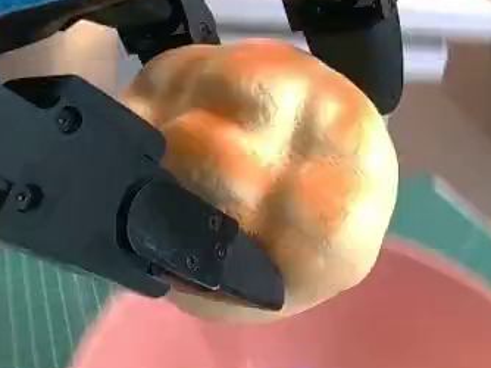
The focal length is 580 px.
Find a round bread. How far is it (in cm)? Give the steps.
Pixel: (272, 137)
Edges: (239, 42), (303, 309)
Size in pixels = √((303 - 239)² + (309 - 42)²) = 275 px
Real size ≈ 6.1 cm
Depth = focal length · real size / size in pixels = 580 · 6.1 / 275 = 12.9 cm
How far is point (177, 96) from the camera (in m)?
0.129
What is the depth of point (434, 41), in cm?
96.6
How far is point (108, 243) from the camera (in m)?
0.085
